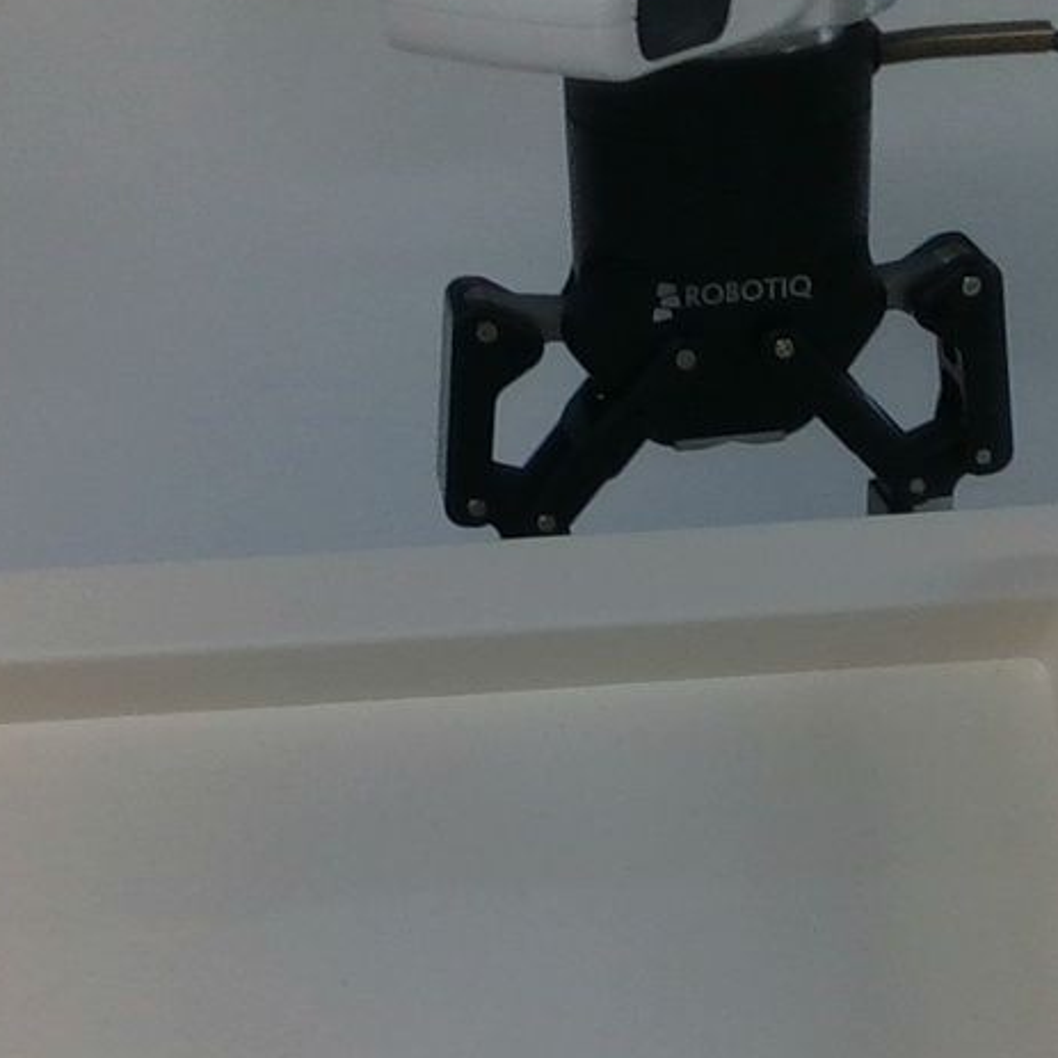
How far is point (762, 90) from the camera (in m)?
0.459
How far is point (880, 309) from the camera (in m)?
0.517
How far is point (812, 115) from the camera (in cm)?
46.7
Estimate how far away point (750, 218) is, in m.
0.473
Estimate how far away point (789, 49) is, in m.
0.497
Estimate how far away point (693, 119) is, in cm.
46.2
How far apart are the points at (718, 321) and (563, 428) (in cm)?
5.1
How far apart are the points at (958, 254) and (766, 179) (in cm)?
7.2
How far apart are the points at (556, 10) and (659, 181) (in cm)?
7.0
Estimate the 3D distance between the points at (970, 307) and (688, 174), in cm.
9.1
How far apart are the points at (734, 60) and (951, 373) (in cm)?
10.1
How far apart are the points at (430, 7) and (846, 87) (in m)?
0.103
